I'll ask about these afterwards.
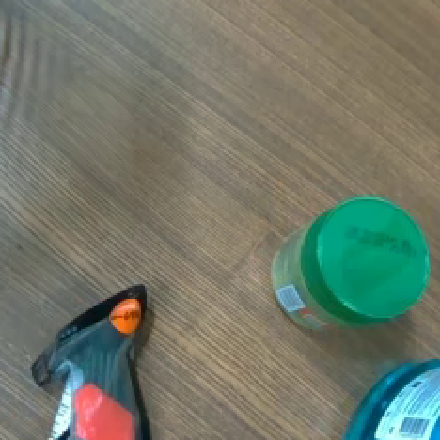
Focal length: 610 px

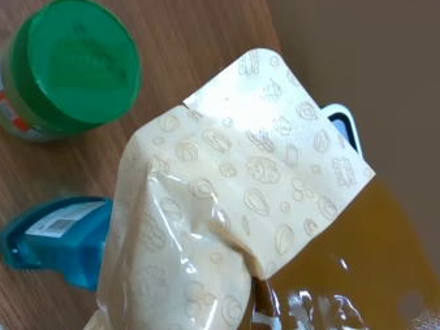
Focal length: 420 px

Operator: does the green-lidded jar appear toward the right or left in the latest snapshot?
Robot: left
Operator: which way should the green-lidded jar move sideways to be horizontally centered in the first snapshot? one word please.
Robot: left
